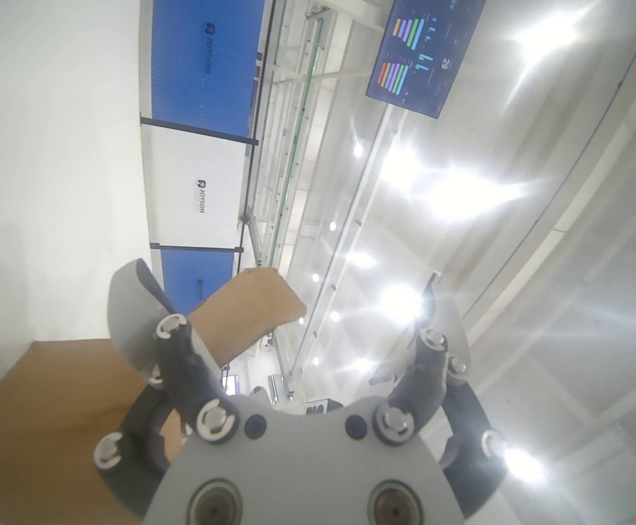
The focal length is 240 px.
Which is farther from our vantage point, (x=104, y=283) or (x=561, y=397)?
(x=561, y=397)

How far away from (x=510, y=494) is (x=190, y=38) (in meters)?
7.344

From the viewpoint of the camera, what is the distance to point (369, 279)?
528.9cm

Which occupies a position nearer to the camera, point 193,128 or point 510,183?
point 193,128

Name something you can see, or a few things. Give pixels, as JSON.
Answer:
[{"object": "carton", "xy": [59, 396]}]

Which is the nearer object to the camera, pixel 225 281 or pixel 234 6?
pixel 234 6

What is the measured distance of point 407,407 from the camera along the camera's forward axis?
6.6cm

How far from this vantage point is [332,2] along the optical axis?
2459mm

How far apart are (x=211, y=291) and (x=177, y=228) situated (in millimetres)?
1080

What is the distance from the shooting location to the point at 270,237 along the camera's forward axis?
6442mm

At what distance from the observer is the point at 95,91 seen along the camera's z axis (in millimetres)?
204

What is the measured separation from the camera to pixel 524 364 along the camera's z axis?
3476 mm

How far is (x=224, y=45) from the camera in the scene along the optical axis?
6.861 ft

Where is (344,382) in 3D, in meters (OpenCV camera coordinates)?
(0.946, 3.135, 6.189)

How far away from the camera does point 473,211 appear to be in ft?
12.175

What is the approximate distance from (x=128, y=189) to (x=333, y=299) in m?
5.636

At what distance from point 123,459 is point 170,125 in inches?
119.46

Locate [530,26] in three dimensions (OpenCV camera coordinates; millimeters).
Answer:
(2814, -2983, 2545)
